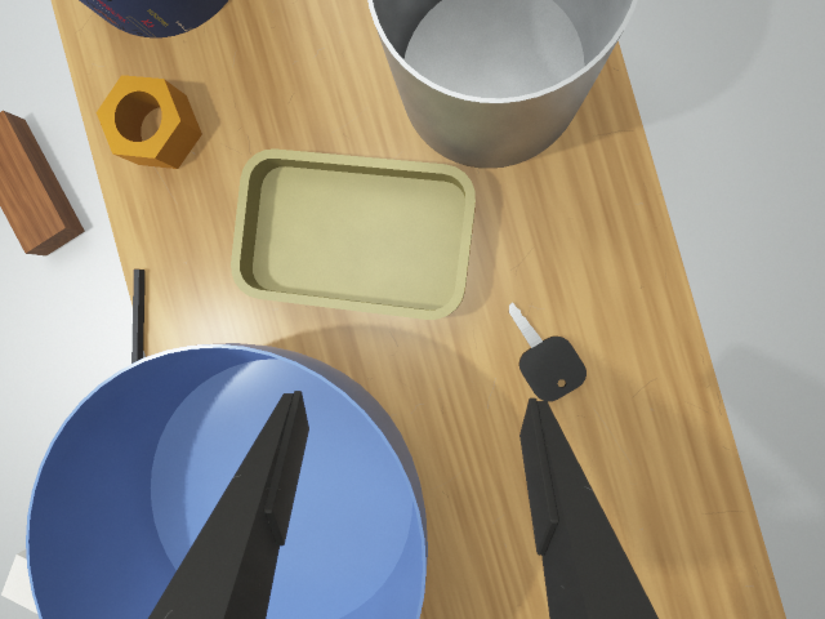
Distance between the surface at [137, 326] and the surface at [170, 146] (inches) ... 3.7 in
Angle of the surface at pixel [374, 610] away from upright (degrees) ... 16°
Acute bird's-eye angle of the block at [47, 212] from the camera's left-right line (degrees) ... 60°
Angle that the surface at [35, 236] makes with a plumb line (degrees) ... 89°
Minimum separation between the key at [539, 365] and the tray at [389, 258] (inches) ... 0.9 in
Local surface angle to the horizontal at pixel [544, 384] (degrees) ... 0°
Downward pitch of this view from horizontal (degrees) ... 84°
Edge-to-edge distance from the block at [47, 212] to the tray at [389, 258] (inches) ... 3.6 in
